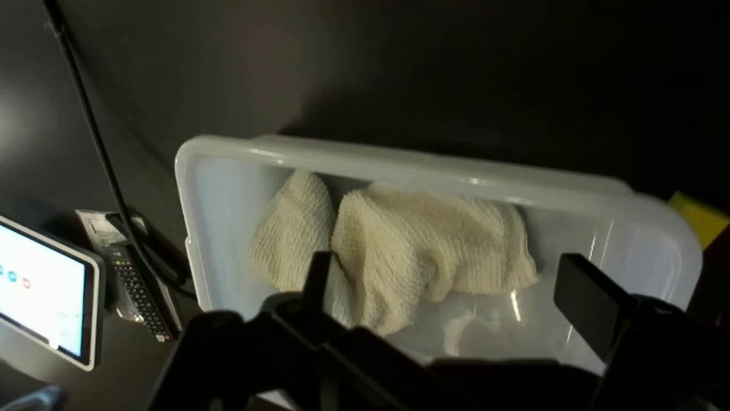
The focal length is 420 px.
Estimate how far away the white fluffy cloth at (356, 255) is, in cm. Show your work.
True size ≈ 24.2 cm
Opposite edges: (253, 240), (534, 283)
Apparent size = sqrt((534 - 253)^2 + (283 - 240)^2) = 284 px
Depth = focal length * true size / apparent size = 420 * 24.2 / 284 = 35.8 cm
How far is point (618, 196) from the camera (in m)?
0.227
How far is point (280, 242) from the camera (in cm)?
37.3
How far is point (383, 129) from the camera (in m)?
0.363
